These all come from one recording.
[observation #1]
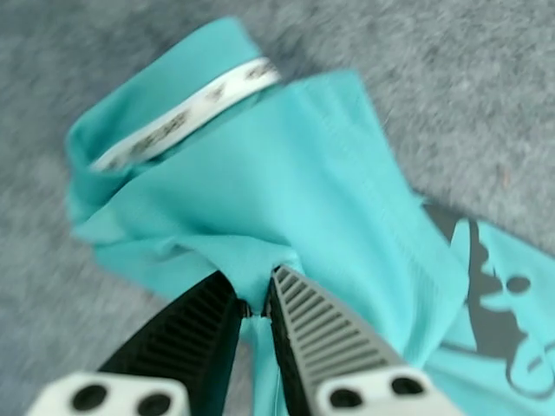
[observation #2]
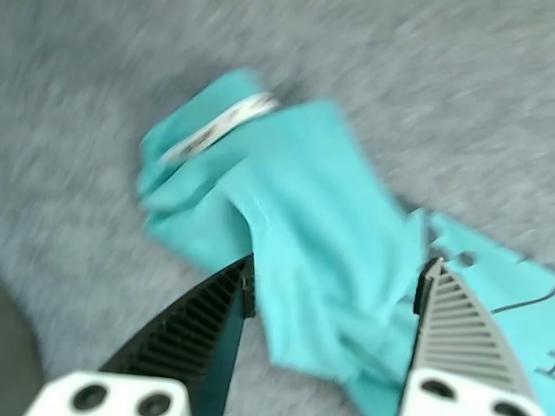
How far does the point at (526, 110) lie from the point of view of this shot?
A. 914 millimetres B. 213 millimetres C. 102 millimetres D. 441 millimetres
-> B
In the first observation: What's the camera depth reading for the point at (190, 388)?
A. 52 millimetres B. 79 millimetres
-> B
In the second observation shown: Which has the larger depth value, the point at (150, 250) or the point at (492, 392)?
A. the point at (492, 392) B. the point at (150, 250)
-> B
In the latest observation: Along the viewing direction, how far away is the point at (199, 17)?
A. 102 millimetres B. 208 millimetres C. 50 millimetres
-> B
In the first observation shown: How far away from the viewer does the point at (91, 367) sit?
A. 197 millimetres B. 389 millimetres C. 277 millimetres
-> A
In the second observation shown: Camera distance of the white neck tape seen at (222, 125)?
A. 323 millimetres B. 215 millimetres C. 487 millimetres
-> B
